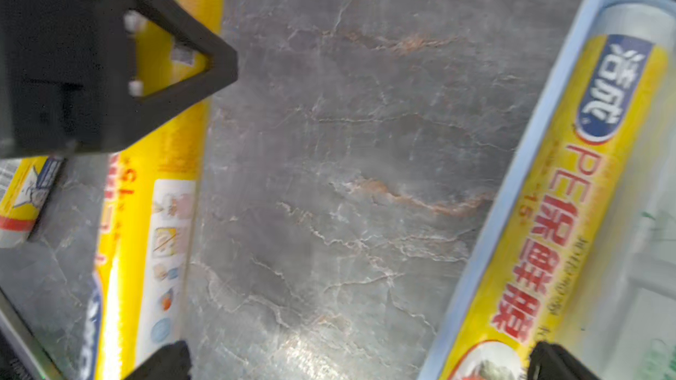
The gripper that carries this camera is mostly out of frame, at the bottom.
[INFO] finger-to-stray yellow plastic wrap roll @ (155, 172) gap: 11.2cm
